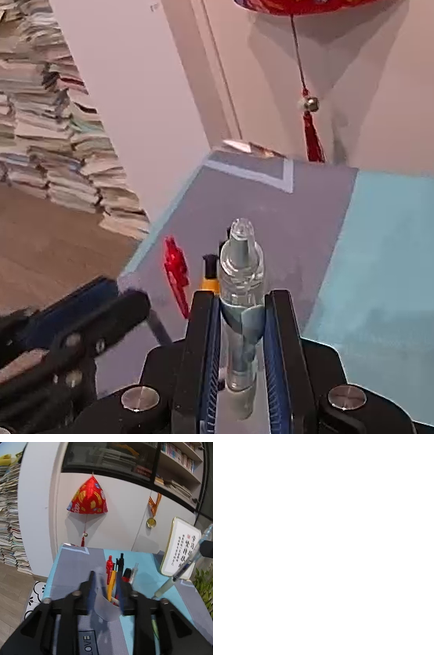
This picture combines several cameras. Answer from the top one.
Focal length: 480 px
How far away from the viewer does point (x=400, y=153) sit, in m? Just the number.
0.683
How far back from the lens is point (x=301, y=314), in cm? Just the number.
36.7
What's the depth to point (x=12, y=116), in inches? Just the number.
49.2
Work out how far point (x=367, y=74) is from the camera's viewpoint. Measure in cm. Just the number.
61.4
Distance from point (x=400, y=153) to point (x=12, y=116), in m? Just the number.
1.038
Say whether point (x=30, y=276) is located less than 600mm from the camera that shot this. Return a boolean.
false
